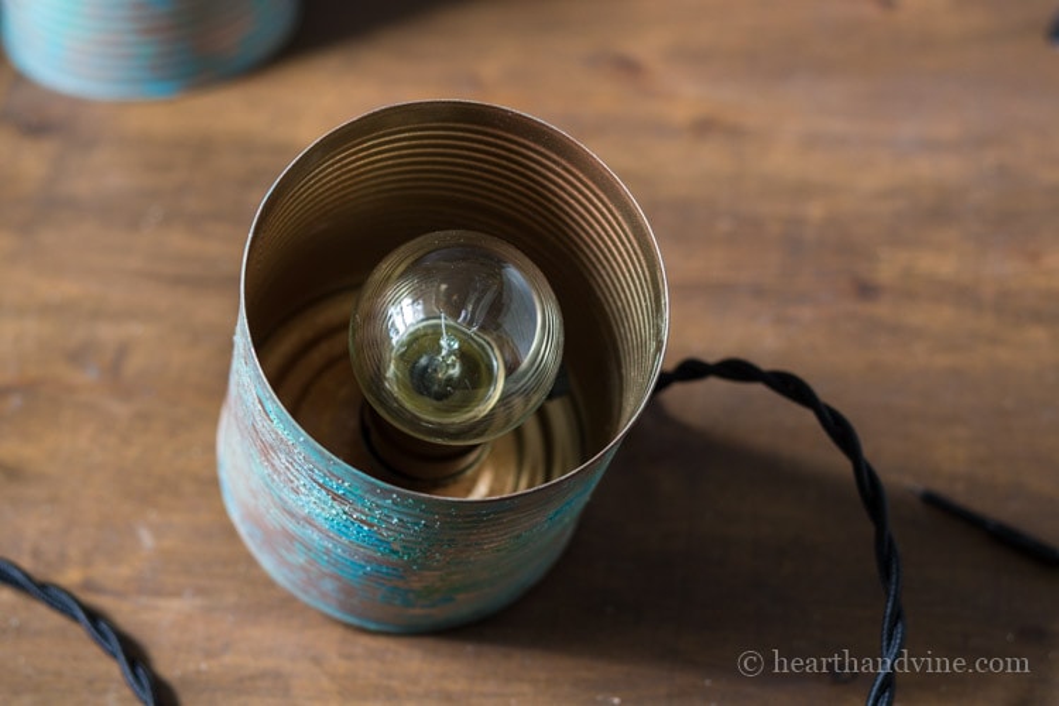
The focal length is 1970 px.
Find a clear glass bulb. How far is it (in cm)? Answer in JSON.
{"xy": [456, 338], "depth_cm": 49.0}
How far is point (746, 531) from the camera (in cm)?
54.8
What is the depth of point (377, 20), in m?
0.632
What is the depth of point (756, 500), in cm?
55.3
